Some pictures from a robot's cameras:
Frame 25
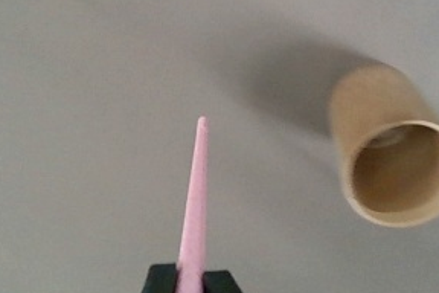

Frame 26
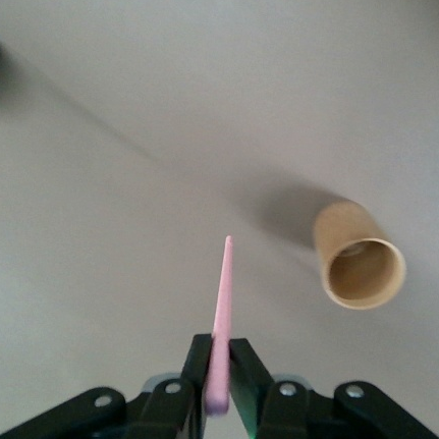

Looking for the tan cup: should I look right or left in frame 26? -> Right.
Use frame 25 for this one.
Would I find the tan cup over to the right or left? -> Right.
